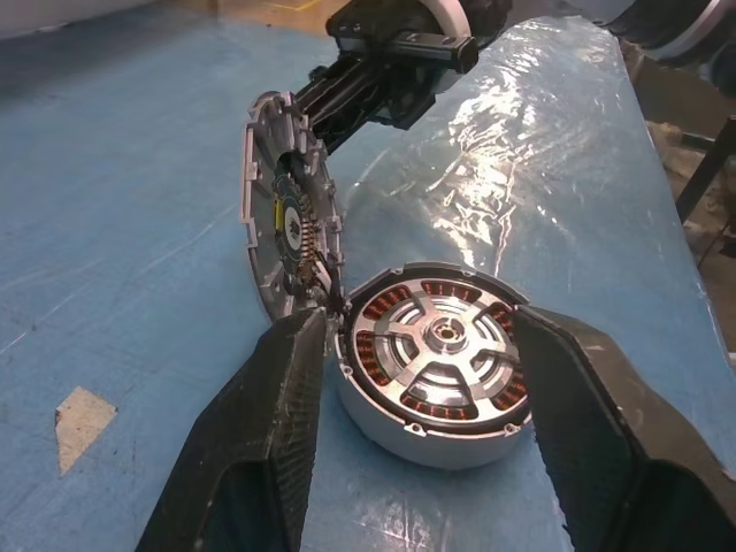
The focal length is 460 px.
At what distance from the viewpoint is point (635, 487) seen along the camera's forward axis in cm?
6.1

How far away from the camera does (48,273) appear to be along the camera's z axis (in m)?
0.24

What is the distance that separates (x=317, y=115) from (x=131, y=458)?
16.7 centimetres

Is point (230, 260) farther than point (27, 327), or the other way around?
point (230, 260)

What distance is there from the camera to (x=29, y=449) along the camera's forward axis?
0.17 m

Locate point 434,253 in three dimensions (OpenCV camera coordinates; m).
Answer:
(0.040, -0.016, 0.280)

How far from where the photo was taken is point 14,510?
0.506 feet

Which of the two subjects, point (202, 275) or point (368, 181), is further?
point (368, 181)

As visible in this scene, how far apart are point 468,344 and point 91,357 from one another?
16.9cm

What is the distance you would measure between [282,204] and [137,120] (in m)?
0.30

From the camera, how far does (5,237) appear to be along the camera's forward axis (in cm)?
25.9

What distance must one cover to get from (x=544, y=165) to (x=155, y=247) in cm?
31.0

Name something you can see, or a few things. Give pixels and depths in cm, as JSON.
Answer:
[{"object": "spoked rotor", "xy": [443, 353], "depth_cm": 18.8}]

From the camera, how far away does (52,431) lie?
17.6 centimetres

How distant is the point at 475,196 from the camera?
1.112 ft

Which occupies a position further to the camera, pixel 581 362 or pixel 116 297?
pixel 116 297

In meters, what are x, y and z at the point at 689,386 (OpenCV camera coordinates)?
(0.157, 0.052, 0.219)

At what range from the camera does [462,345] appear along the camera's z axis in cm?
19.2
